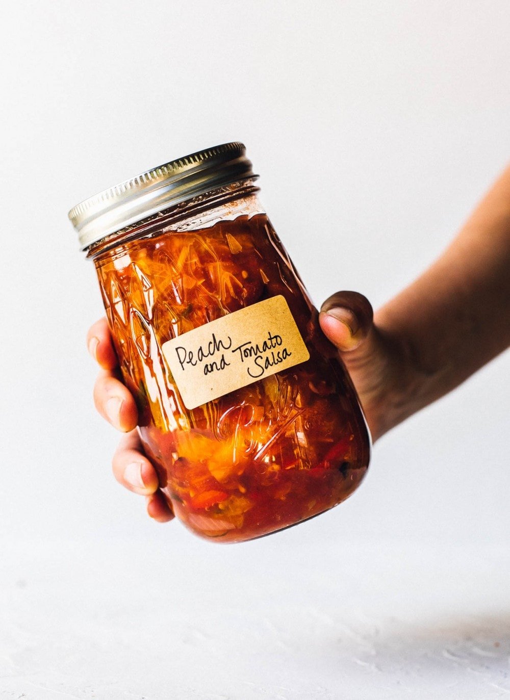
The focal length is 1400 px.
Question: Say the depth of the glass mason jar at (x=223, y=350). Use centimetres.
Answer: 49.7

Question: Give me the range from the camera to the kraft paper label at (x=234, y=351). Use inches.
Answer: 19.5

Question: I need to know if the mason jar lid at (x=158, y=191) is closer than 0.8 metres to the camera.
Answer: yes

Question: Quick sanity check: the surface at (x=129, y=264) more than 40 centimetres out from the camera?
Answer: yes

